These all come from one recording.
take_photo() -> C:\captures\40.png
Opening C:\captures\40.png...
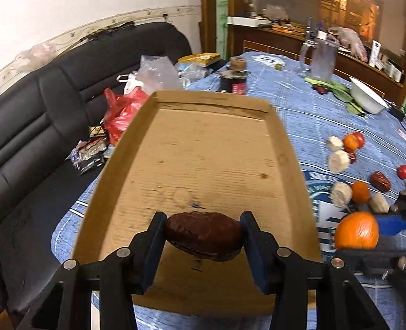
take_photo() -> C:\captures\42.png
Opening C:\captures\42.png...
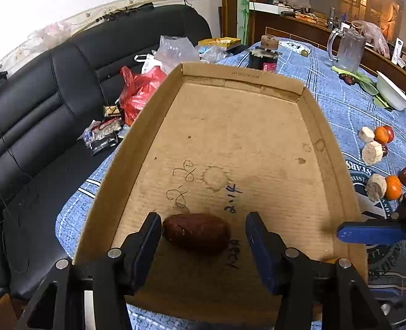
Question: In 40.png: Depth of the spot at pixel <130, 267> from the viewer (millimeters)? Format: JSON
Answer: {"estimate_mm": 69}

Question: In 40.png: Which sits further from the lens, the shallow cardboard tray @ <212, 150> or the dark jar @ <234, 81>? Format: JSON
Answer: {"estimate": "dark jar"}

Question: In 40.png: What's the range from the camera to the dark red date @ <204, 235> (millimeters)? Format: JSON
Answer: {"estimate_mm": 95}

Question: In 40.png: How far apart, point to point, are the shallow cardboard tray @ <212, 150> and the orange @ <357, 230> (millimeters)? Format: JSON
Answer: {"estimate_mm": 201}

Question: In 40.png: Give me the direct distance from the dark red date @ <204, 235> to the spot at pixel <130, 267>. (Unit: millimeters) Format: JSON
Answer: {"estimate_mm": 42}

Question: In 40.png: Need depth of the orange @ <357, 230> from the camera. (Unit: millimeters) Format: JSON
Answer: {"estimate_mm": 82}

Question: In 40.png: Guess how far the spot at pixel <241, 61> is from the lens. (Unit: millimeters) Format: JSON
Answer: {"estimate_mm": 317}

